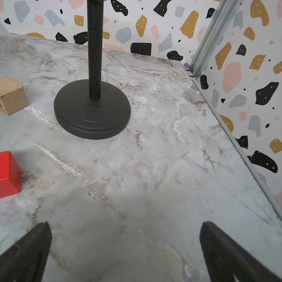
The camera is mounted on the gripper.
[request] How far forward must the end effector still travel before its fingertips come level with the mic stand at x=92, y=110 (centimetres)? Digits only.
[reply] 14.5
[request] How far is the wood cube at x=6, y=95 displaced vertically from the end effector's aim, in the end effector frame (centimetres)?
[reply] up 4.8
[request] 30 cm forward along the gripper axis — would that still leave it short of the wood cube at x=6, y=95?
[reply] nope
[request] To grab the mic stand at x=92, y=110, do I steer left or right?
[reply] left
[request] Determine the left-right offset of the wood cube at x=6, y=95 from the fingertips. Use centimetres.
[reply] left 14.6
[request] Wrist camera view: which way, up or down, to aim the gripper at the mic stand at x=92, y=110?
[reply] up
